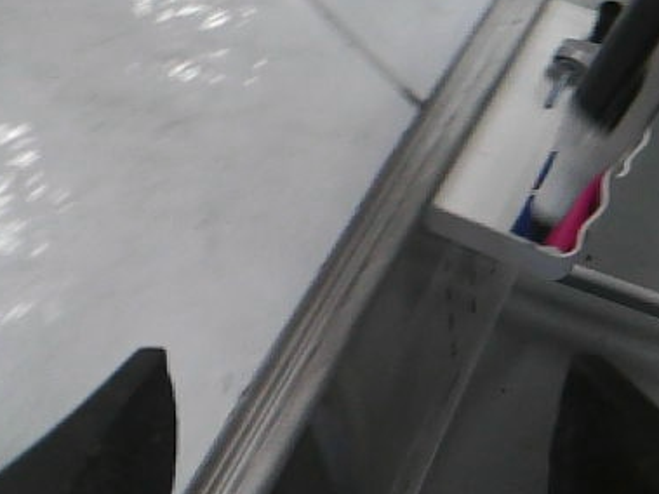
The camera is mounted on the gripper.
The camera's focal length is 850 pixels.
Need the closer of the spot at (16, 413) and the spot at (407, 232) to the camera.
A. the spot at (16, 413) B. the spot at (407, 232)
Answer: A.
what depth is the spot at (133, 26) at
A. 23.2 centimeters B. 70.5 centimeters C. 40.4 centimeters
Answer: A.
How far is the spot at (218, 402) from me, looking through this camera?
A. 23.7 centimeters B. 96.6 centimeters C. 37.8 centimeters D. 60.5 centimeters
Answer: A.
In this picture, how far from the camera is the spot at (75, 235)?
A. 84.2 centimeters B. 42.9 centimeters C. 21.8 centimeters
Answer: C.
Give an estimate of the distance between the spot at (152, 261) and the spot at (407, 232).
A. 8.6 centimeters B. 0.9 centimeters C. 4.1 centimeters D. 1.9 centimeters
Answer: A.
